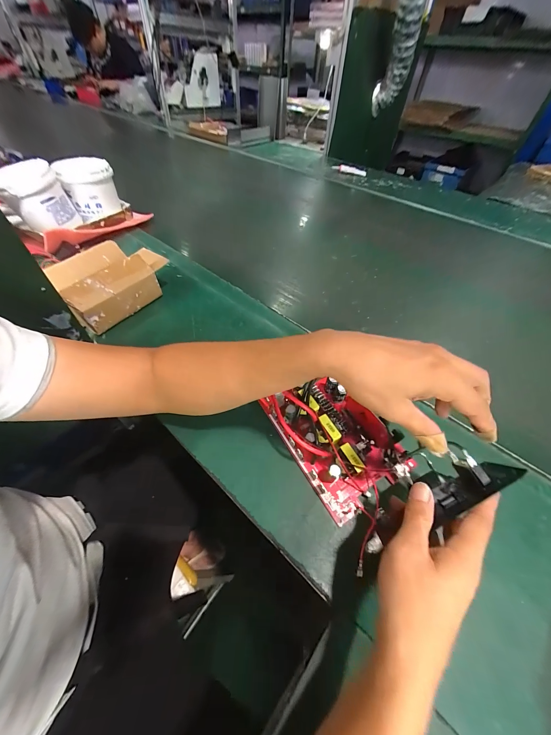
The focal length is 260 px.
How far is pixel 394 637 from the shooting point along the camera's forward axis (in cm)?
17.4

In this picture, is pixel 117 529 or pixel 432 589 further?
pixel 117 529

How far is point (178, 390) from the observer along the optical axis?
287 millimetres

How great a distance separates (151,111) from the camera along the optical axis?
164.6 centimetres

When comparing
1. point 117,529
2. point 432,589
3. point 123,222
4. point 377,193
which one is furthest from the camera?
point 377,193

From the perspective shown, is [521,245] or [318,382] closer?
[318,382]

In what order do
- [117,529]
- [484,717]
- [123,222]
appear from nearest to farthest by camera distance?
[484,717]
[117,529]
[123,222]

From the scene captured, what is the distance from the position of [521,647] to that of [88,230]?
950mm

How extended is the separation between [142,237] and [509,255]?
1145 millimetres

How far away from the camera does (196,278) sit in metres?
0.562

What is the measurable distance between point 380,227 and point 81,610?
1.368 meters

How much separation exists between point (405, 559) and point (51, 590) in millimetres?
364

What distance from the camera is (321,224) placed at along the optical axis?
48.75 inches

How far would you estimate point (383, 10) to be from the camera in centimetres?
103.5

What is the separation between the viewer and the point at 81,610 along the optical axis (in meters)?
0.297

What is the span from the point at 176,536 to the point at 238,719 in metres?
0.221

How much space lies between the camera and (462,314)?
103.4 cm

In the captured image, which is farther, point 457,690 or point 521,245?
point 521,245

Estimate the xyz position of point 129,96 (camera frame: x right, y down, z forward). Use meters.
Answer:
(-0.947, -1.763, 1.658)

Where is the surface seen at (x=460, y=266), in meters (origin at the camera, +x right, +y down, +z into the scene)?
(0.698, -0.381, 0.963)

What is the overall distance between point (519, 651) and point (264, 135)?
1.777 metres

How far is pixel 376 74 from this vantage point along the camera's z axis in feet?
4.051

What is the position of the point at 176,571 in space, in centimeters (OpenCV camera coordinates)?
(-18.1, 37.4, 46.8)
